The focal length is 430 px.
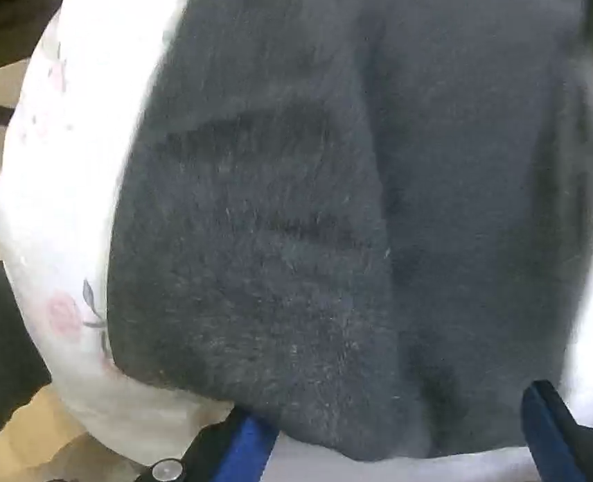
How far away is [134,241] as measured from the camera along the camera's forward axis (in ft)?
0.510

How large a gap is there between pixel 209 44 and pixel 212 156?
5.0 cm

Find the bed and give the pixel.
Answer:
(70,218)

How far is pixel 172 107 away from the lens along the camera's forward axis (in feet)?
0.520

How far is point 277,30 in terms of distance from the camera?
15.2 cm

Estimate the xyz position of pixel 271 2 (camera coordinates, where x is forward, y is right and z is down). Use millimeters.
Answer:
(155, -15, -96)

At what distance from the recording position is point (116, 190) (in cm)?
16.1

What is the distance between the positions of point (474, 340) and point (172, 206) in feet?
0.395

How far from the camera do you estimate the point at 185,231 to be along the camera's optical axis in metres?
0.149

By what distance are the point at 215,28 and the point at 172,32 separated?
2.3 centimetres

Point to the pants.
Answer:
(370, 164)

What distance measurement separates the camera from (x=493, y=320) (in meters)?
0.142

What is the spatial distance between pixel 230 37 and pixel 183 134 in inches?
1.70

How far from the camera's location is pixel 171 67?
0.162 metres

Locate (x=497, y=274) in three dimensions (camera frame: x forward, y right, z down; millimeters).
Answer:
(144, 73, 12)

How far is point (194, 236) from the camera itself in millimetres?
148
